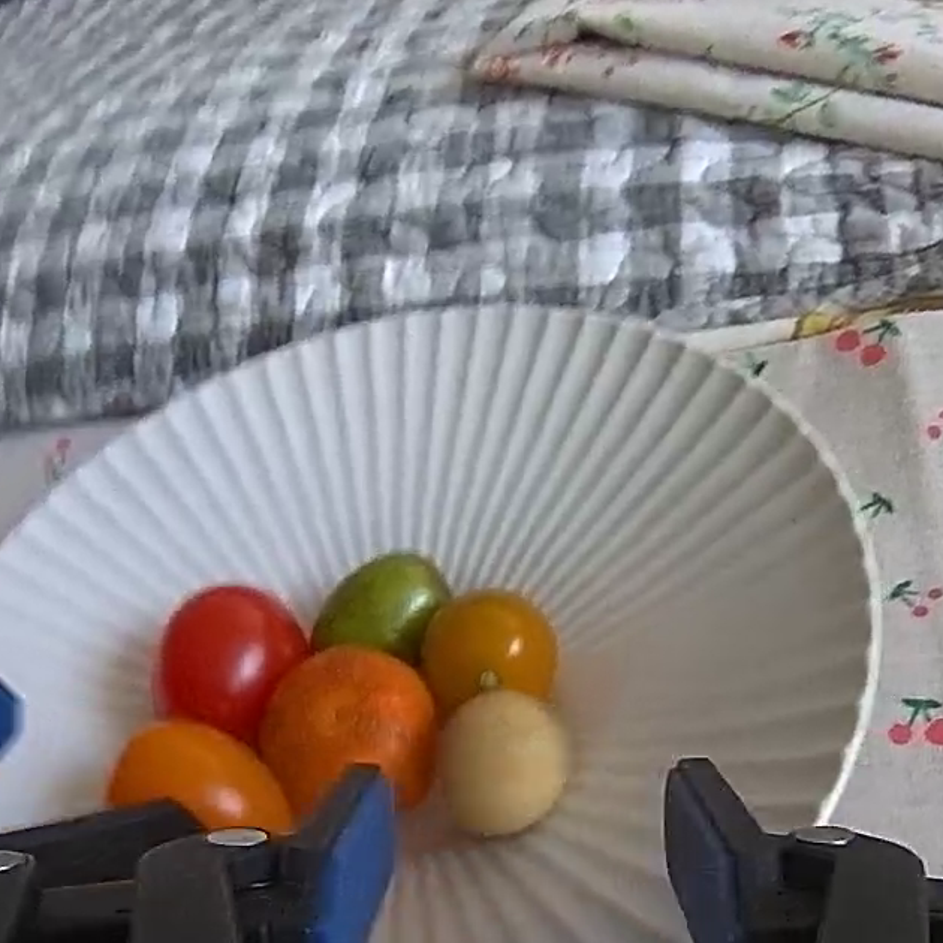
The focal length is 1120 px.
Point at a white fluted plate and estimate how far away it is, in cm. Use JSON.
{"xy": [560, 443], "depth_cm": 27.0}
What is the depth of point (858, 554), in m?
0.204
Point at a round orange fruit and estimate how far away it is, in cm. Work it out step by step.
Pixel: (349, 719)
Opposite edges: (257, 743), (440, 716)
Span in pixels = sqrt((440 - 257)^2 + (743 - 716)^2) = 185 px
Physical span: about 3.8 cm
Distance from the camera = focal length * physical span / span in pixels = 1120 * 3.8 / 185 = 23.0 cm
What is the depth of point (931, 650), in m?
0.233
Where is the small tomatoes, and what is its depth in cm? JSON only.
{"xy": [228, 662], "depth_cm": 23.0}
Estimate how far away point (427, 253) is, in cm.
34.1
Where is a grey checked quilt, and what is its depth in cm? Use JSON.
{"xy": [261, 204], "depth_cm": 36.7}
